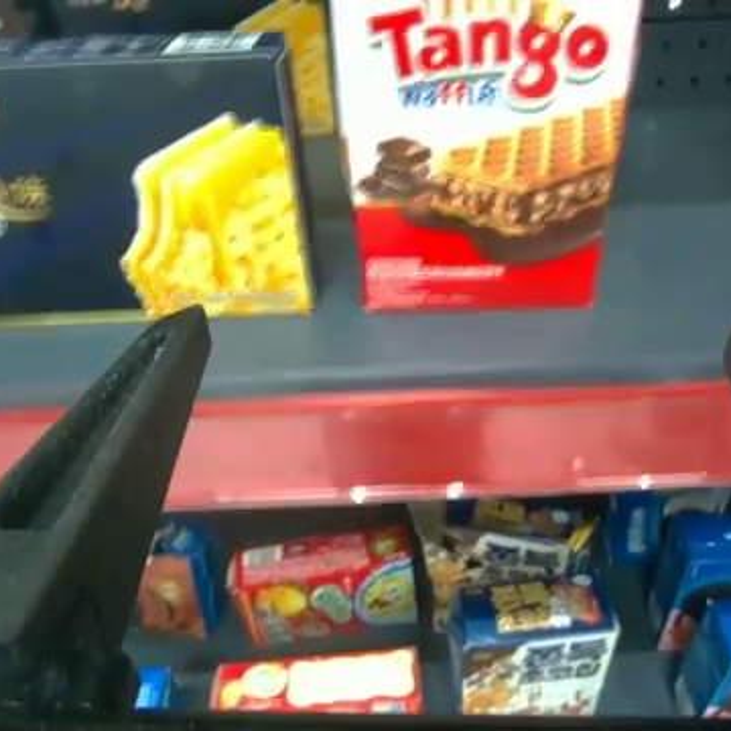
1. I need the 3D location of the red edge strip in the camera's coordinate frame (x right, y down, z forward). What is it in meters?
(-0.007, 0.028, 0.260)
